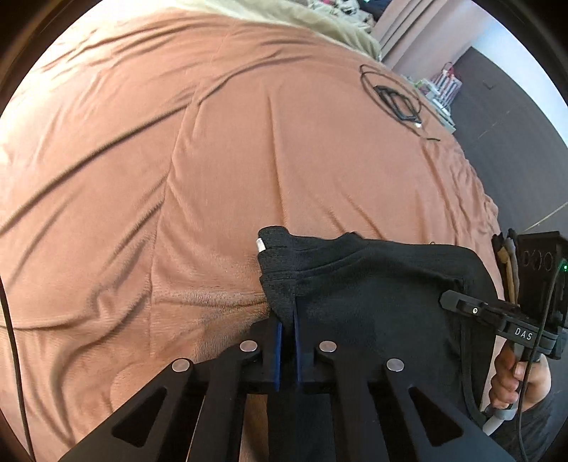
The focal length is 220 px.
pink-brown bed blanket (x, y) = (213,160)
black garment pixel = (373,284)
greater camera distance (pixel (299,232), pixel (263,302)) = pixel (299,232)
